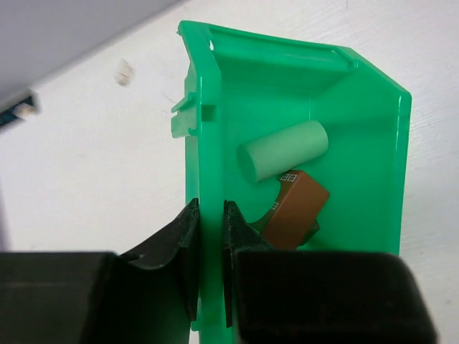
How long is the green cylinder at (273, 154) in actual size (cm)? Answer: roughly 7 centimetres
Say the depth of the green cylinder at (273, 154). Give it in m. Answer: roughly 0.19 metres
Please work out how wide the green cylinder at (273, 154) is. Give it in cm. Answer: roughly 3 centimetres
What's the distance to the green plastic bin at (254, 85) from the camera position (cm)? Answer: roughly 20 centimetres
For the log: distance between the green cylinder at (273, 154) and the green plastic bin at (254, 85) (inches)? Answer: roughly 2 inches
